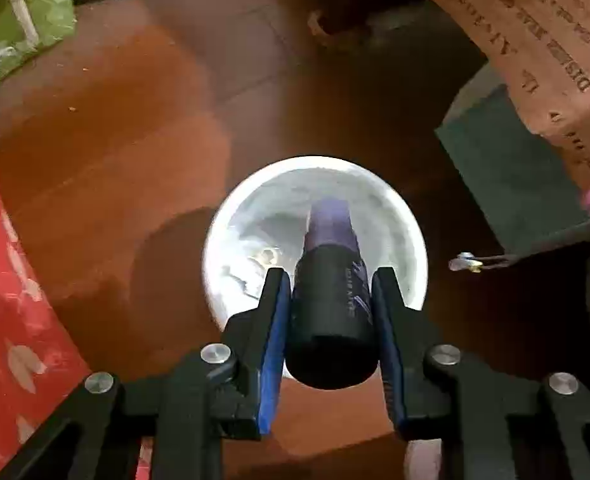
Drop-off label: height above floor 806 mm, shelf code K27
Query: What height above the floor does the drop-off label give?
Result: The label gives a height of 806 mm above the floor.
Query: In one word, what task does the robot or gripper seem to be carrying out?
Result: Tidying
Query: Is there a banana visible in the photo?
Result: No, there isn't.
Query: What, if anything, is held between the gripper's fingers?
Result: The gripper is holding a dark tube with a purple end.
Query: Distance, point (290, 214) to the white round bin at (408, 231)?
Result: approx. 17.3 cm
